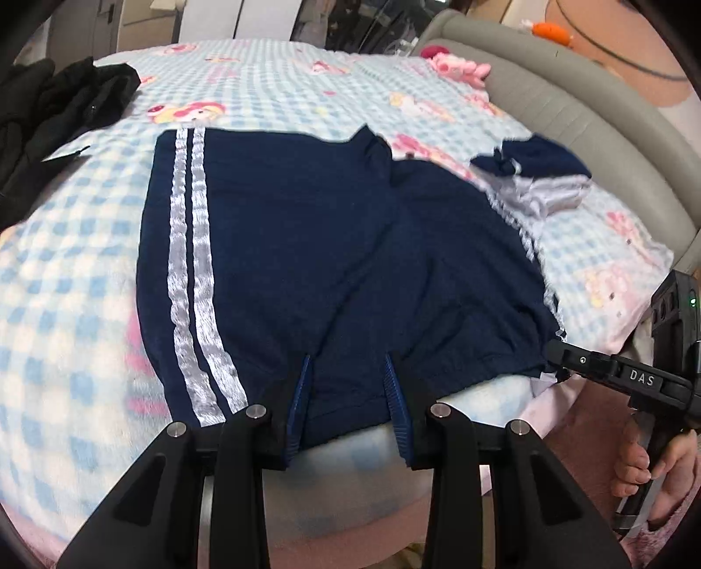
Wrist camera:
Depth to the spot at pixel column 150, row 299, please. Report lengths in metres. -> Approximately 0.107 m.
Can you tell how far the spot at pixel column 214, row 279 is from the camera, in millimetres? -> About 127 mm from the camera.
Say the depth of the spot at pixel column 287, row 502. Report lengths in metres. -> 0.080 m from the camera.
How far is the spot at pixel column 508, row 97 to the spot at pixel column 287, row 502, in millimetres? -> Estimated: 1118 mm.
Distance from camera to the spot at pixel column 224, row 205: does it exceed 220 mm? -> No
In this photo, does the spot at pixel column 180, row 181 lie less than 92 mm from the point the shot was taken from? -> No
